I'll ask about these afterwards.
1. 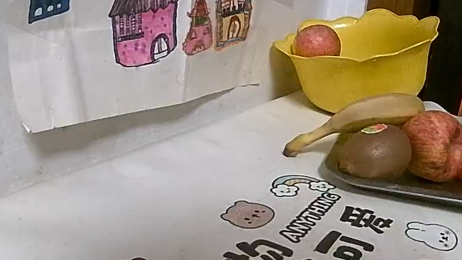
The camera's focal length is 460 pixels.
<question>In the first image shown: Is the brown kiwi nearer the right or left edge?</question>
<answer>Right.</answer>
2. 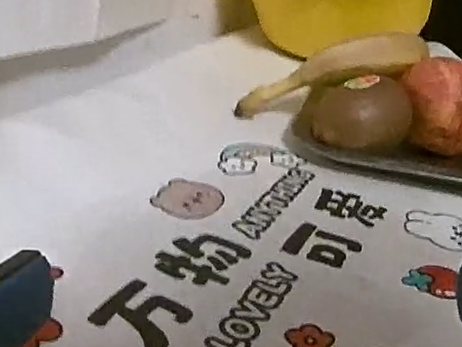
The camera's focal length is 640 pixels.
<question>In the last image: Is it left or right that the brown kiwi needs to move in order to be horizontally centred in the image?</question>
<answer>Left.</answer>
